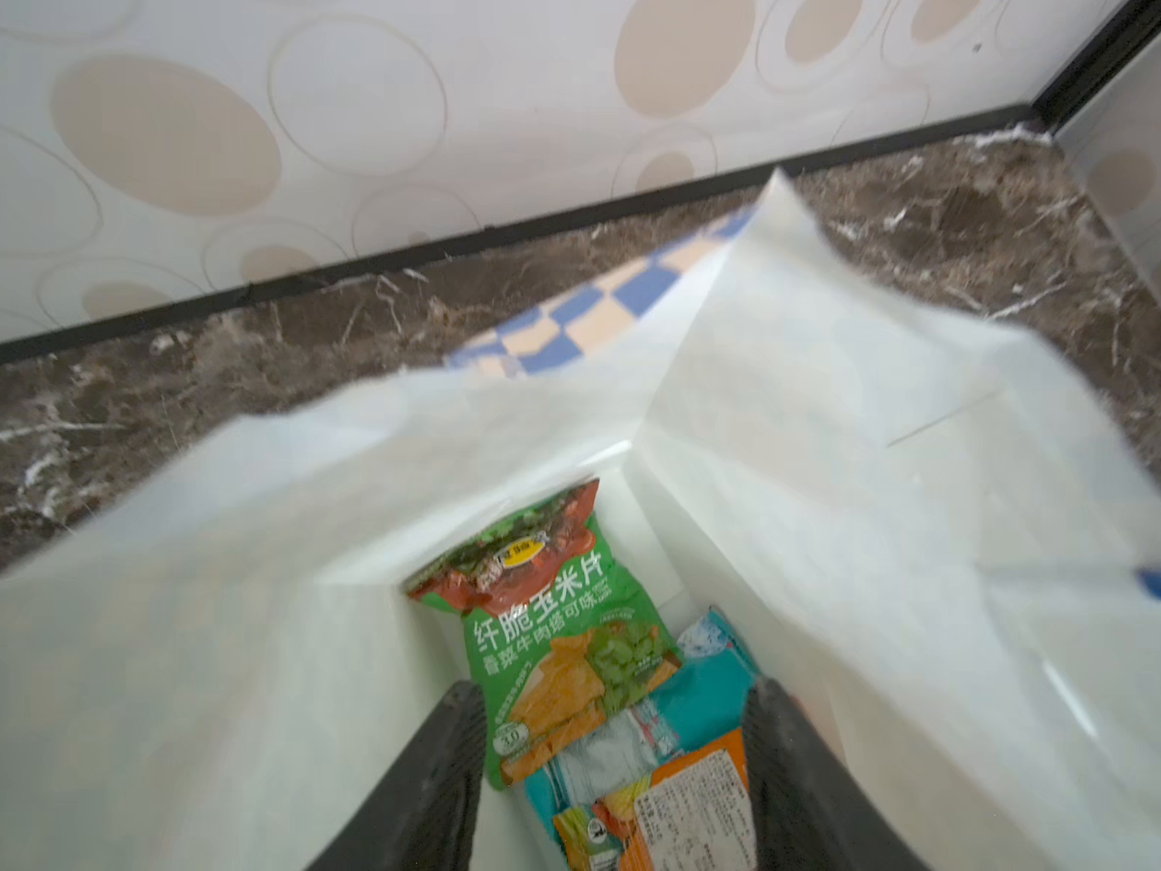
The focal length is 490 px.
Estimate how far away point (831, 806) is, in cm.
6.5
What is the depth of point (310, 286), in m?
0.39
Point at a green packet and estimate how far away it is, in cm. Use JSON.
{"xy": [572, 648], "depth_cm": 29.2}
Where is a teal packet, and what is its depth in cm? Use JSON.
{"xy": [695, 707], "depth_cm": 29.4}
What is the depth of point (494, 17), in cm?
29.5
